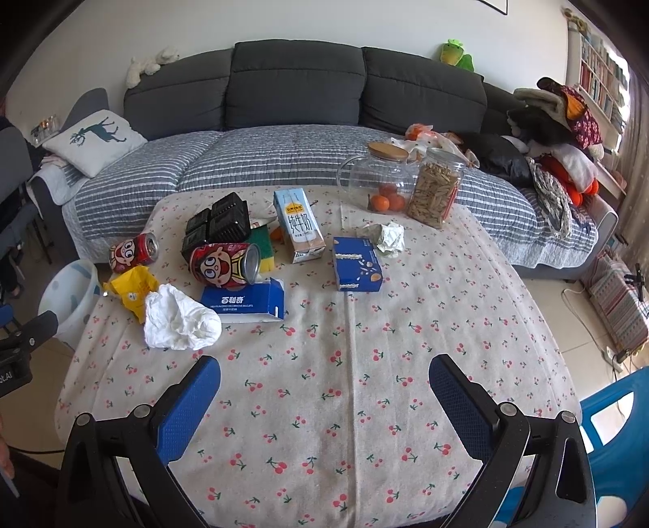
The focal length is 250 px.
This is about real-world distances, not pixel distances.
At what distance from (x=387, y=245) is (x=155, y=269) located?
366mm

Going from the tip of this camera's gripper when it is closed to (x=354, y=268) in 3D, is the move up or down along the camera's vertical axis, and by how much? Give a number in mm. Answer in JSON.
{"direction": "up", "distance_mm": 59}

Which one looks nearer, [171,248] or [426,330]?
[426,330]

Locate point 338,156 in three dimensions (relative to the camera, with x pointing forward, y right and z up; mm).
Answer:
(555, 30, 316)

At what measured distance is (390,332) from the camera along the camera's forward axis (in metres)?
0.29

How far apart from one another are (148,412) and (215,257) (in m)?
0.24

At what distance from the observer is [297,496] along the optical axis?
0.16m

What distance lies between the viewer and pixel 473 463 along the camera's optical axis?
0.556 feet

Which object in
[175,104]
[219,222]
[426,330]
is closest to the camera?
[426,330]

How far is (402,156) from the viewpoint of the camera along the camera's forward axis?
413mm

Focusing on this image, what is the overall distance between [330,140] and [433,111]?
0.57 meters

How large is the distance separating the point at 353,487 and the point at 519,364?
0.869ft

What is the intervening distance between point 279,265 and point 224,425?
23.1 centimetres

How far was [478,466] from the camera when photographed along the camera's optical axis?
166 mm

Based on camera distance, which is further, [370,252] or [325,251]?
[325,251]

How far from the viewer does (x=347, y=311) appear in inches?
11.94

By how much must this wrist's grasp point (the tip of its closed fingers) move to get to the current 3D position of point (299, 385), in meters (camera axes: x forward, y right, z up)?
(0.107, -0.028, -0.063)

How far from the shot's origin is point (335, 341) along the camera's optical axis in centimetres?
27.4

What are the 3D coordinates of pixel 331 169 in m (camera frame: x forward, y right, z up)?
(0.544, 0.012, 0.275)

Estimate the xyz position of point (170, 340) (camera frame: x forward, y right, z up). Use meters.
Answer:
(0.244, -0.179, -0.062)

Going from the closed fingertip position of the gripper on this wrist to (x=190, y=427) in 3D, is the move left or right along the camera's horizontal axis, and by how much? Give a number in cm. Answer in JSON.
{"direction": "left", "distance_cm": 5.3}

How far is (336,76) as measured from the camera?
76.1 cm

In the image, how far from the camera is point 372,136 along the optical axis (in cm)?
76.4

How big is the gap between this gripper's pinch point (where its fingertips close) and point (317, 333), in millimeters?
156

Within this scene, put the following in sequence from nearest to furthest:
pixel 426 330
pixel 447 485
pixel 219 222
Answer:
pixel 447 485 < pixel 426 330 < pixel 219 222

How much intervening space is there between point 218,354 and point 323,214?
0.32 meters

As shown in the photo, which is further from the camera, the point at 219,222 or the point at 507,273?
the point at 507,273
